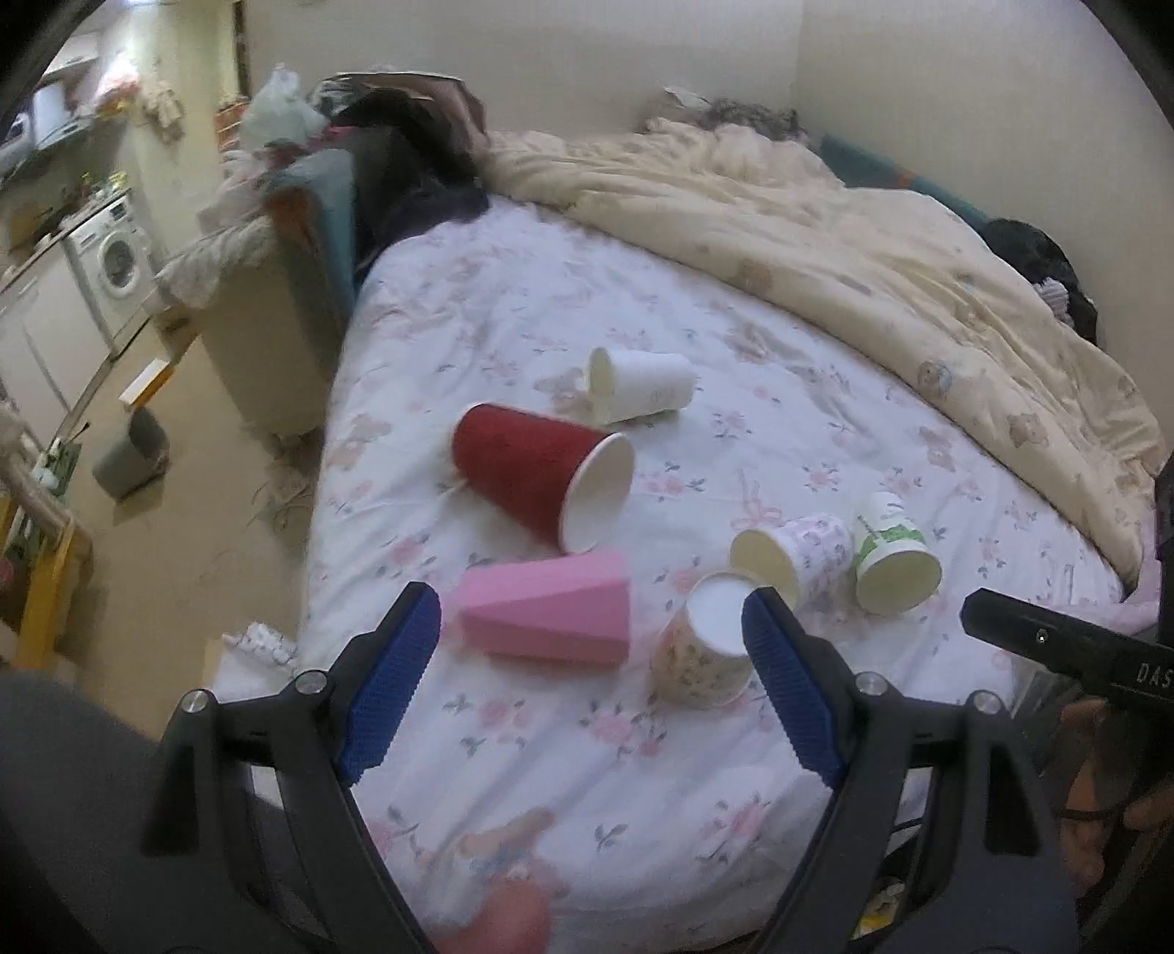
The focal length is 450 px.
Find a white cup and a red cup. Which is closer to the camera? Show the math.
White cup: pixel (643, 382), depth: about 37.5 cm
Red cup: pixel (540, 481), depth: about 28.0 cm
Depths: 28.0 < 37.5
Answer: red cup
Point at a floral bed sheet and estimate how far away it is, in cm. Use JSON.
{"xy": [514, 742], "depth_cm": 22.1}
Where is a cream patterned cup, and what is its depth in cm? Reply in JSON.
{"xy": [701, 646], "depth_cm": 21.5}
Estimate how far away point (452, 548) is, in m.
0.31
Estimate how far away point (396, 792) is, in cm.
18.2
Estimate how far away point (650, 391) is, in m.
0.38
